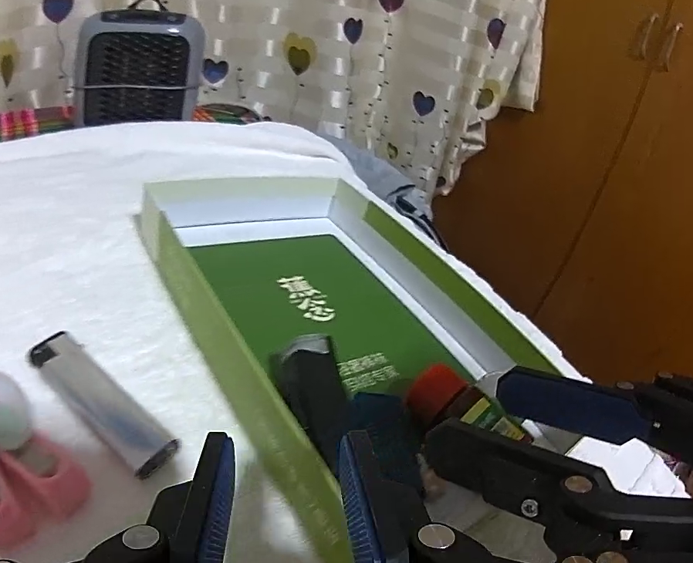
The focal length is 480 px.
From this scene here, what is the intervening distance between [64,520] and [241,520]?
2.55 inches

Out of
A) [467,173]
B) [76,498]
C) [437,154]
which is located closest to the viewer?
[76,498]

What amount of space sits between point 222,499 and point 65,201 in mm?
269

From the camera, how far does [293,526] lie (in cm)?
15.7

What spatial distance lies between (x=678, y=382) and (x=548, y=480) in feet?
0.302

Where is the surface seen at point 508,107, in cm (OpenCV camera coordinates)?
(36.2, -38.1, 95.1)

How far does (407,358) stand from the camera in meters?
0.251

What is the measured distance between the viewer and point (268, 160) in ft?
1.342

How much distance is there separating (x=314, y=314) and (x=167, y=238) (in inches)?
3.50

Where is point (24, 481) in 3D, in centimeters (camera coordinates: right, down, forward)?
(-10.4, 6.4, 11.8)

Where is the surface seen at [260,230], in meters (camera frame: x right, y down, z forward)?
(-0.057, -0.035, 0.315)

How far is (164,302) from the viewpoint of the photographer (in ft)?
0.766

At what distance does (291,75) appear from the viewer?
0.782 metres

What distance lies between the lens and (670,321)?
0.729m

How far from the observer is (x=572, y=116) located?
32.96 inches

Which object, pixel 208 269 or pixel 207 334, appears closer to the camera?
pixel 207 334

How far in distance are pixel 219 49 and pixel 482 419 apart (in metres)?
0.741

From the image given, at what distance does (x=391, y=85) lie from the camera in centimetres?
93.3

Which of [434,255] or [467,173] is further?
[467,173]

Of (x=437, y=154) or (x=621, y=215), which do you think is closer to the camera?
(x=621, y=215)

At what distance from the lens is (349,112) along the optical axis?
82.8 centimetres

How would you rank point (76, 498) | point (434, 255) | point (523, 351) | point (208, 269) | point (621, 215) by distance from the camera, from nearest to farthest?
point (76, 498), point (523, 351), point (208, 269), point (434, 255), point (621, 215)

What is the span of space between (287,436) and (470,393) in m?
0.084
